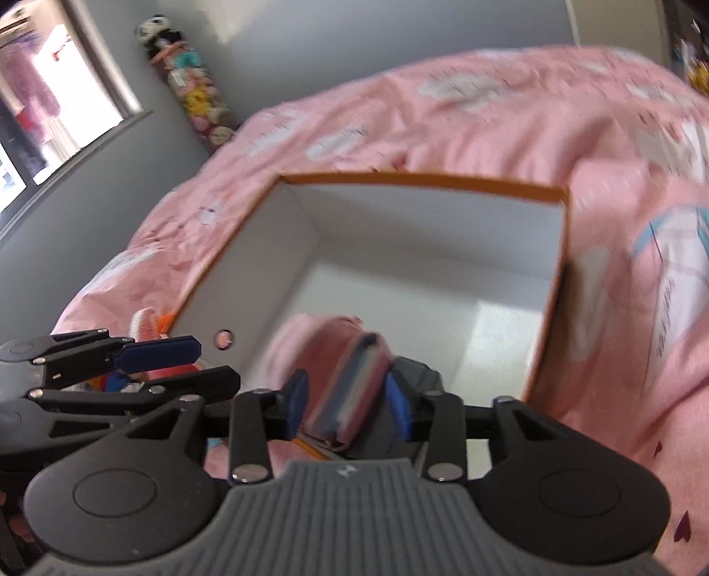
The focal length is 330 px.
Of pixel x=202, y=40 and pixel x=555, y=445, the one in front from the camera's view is pixel x=555, y=445.
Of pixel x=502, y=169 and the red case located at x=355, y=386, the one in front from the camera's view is the red case located at x=355, y=386.
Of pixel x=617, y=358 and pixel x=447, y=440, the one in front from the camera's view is pixel x=447, y=440.
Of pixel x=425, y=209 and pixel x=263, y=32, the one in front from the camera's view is pixel x=425, y=209.
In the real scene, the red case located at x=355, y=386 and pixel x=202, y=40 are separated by 2469 mm, point to point.
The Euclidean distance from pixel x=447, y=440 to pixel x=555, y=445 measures 25 mm.
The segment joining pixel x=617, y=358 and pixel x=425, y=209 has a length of 202 mm.
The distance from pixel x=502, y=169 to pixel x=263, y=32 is 2077 mm.
